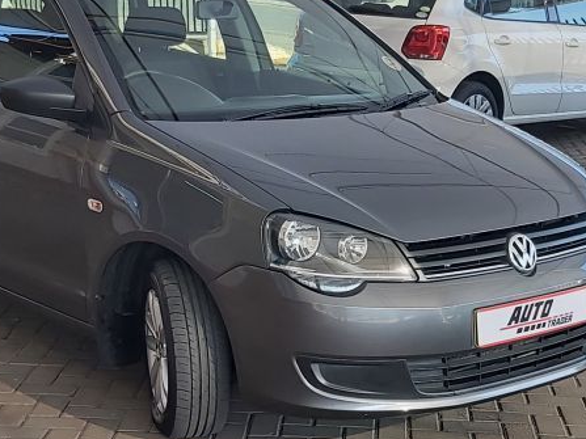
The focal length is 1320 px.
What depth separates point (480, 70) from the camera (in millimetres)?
10342

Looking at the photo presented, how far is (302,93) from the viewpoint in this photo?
5.21m

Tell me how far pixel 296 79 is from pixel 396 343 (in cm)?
158

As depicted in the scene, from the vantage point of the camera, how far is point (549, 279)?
4.36m

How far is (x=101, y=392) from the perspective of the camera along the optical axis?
5.17m

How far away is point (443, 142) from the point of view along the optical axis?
490 centimetres

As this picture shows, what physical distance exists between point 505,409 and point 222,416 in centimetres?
114

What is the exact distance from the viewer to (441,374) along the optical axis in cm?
422

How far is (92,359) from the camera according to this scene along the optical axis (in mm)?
5568

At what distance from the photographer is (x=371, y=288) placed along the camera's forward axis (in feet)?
13.4

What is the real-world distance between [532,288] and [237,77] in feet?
5.07

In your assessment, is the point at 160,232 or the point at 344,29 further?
the point at 344,29

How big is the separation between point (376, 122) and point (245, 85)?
1.76ft

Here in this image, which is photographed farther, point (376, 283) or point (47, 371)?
point (47, 371)

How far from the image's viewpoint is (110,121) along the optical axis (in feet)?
15.6

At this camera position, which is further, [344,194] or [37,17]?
[37,17]

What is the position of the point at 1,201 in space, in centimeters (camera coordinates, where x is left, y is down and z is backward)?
(114, -7, -524)

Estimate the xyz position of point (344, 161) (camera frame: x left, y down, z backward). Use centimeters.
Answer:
(-18, -20, -453)

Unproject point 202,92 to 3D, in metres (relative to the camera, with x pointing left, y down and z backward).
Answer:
(0.34, -0.48, -5.00)

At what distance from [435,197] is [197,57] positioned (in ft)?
4.24

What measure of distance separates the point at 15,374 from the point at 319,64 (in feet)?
5.84

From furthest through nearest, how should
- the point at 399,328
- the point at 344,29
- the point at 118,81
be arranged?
the point at 344,29
the point at 118,81
the point at 399,328

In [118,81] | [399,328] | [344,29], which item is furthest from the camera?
[344,29]
